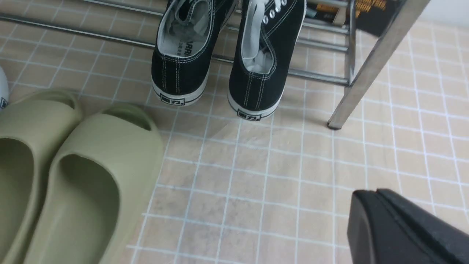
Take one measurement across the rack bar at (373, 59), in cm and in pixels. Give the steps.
Real size ≈ 2.2 cm
Opposite edges: (368, 56), (383, 66)
Apparent size = √((383 − 368)² + (66 − 56)²) = 18 px
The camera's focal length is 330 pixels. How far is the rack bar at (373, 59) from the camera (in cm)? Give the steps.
Distance from the camera = focal length × real size / apparent size = 330 × 2.2 / 18 = 40.3 cm
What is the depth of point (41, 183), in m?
0.379
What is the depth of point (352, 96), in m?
0.437
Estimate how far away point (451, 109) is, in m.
0.555
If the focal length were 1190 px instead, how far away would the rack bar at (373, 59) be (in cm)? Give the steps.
Distance from the camera = focal length × real size / apparent size = 1190 × 2.2 / 18 = 145.4 cm
